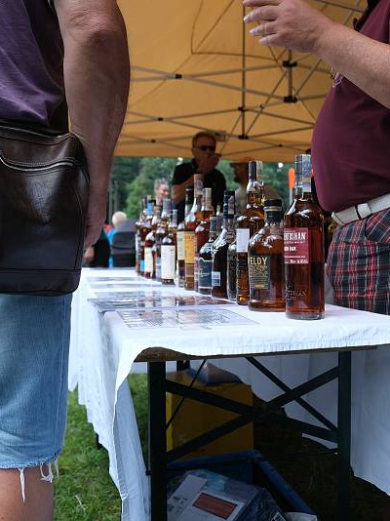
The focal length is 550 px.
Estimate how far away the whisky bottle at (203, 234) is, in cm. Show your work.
Opposite edges: (206, 187), (200, 291)
Real size ≈ 39.6 cm
Size in the image = √((206 - 200)² + (291 - 187)²) = 104 px
Distance = focal length × real size / size in the image = 550 × 39.6 / 104 = 209.4 cm
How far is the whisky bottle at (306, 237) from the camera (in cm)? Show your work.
Opposite edges: (304, 153), (303, 319)
Real size ≈ 37.4 cm
Size in the image = √((304 - 303)² + (319 - 153)²) = 166 px
Distance = focal length × real size / size in the image = 550 × 37.4 / 166 = 123.9 cm
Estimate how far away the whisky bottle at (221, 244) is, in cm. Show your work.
Opposite edges: (228, 191), (217, 297)
Real size ≈ 34.9 cm
Size in the image = √((228 - 217)² + (297 - 191)²) = 107 px
Distance = focal length × real size / size in the image = 550 × 34.9 / 107 = 179.4 cm
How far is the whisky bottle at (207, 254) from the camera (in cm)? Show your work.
Opposite edges: (210, 216), (203, 294)
Real size ≈ 27.2 cm
Size in the image = √((210 - 203)² + (294 - 216)²) = 78 px
Distance = focal length × real size / size in the image = 550 × 27.2 / 78 = 191.8 cm
